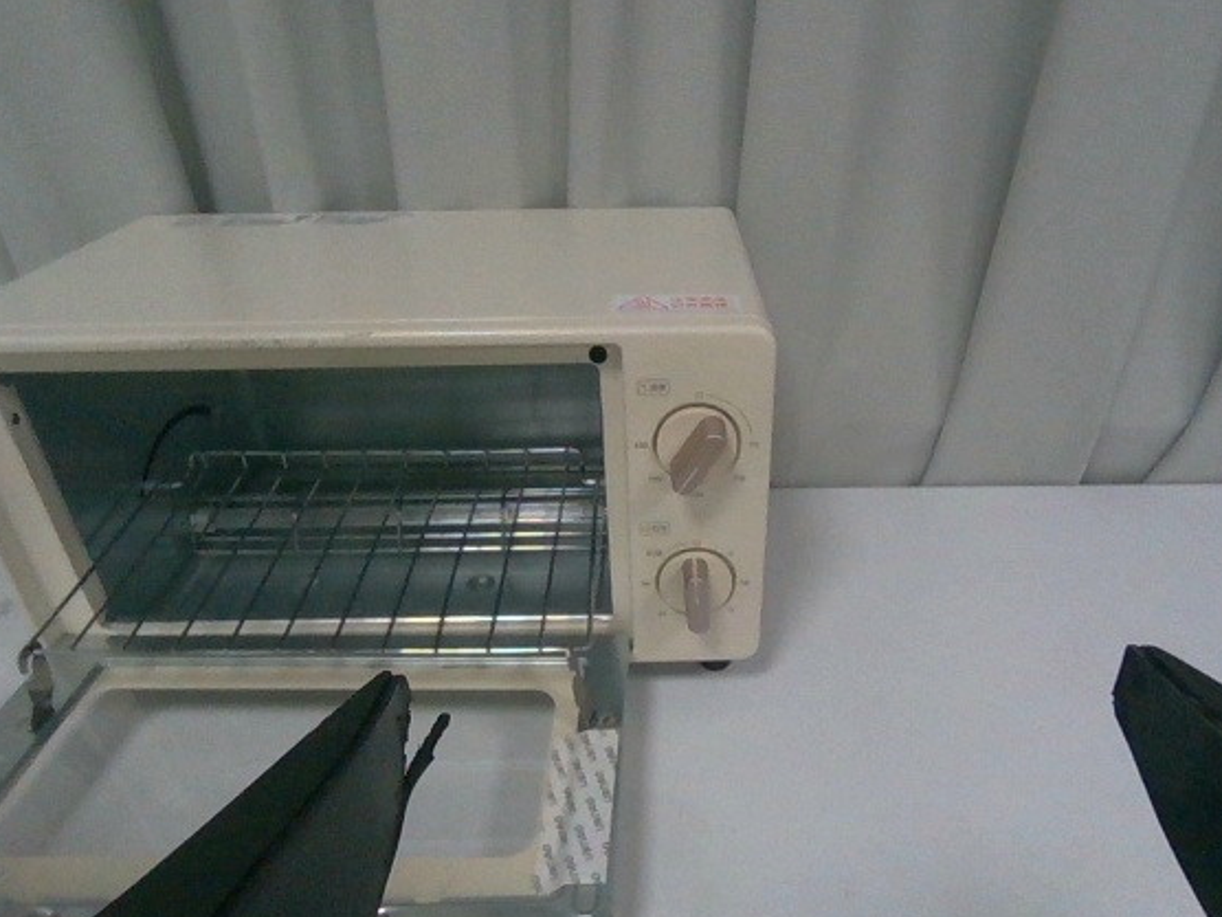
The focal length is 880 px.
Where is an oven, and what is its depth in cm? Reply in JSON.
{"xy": [284, 458], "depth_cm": 55.2}
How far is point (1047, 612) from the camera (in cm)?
50.1
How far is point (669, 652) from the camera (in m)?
0.437
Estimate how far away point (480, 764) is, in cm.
40.3
